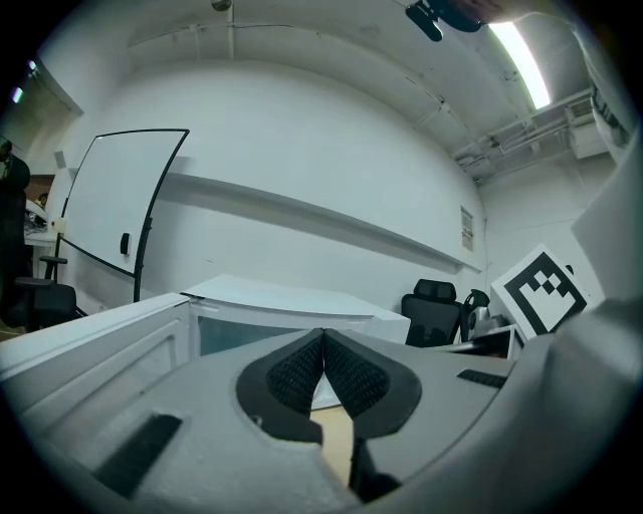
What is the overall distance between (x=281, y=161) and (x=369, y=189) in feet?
2.116

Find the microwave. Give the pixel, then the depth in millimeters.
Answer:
[292, 312], 240 millimeters

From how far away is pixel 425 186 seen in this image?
1271 millimetres

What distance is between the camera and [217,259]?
2.828ft

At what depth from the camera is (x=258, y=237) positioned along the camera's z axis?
3.099 ft

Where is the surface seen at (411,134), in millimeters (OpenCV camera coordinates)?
(1018, -1380, 1298)

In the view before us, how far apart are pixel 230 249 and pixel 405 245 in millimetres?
1411

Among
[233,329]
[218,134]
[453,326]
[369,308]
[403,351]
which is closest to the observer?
[403,351]

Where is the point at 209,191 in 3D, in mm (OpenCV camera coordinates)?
(-769, -438, 853)

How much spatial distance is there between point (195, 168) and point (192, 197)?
0.206 meters

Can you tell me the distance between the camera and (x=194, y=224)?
32.32 inches

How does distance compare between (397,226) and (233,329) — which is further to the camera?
(397,226)

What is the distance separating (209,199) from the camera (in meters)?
0.854

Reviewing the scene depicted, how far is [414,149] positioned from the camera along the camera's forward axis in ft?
4.194

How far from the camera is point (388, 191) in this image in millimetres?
1103

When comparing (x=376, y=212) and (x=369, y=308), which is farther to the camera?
(x=376, y=212)

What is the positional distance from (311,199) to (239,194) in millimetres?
487

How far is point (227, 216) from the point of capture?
88.9cm
